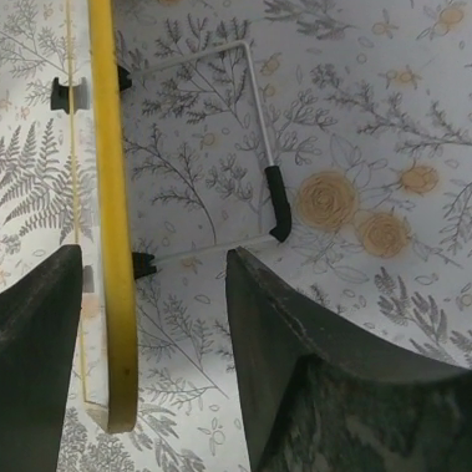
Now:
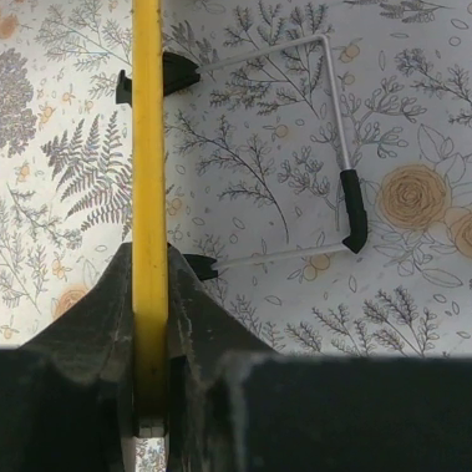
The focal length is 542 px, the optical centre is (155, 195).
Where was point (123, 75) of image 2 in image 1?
[57, 82]
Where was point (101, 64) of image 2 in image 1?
[37, 71]
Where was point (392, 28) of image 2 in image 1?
[308, 44]
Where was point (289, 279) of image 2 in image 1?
[217, 279]
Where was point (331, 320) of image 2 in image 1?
hidden
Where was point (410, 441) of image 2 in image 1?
on the gripper
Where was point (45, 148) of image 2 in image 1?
out of view
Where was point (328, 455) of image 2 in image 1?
on the gripper
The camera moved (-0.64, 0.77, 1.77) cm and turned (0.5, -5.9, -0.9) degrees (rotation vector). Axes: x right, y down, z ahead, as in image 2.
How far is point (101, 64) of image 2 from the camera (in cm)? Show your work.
Match in image 1: (37, 71)
Lens distortion: small
Without the rotation = (37, 71) rotated by (-0.5, 5.9, 0.9) degrees = (96, 77)
Parallax in y = 77 − 64 = 13 px
Pixels from centre = 77 − 195 = -118 px
Depth = (focal length × move down − pixels from centre × move ahead) ÷ parallax = (542 × 0.77 − (-118) × 1.77) ÷ 13 = (417.34 − (-208.86)) ÷ 13 = 626.2 ÷ 13 = 48.2 cm
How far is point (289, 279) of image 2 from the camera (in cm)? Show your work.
Match in image 1: (217, 279)
Lens distortion: small
Without the rotation = (217, 279) rotated by (-0.5, 5.9, 0.9) degrees = (273, 287)
Parallax in x = 273 − 289 = -16 px
Pixels from centre = 273 − 155 = 118 px
Depth = (focal length × move right − pixels from centre × move ahead) ÷ parallax = (542 × (-0.64) − 118 × 1.77) ÷ (-16) = (-346.88 − 208.86) ÷ (-16) = -555.74 ÷ (-16) = 34.7 cm
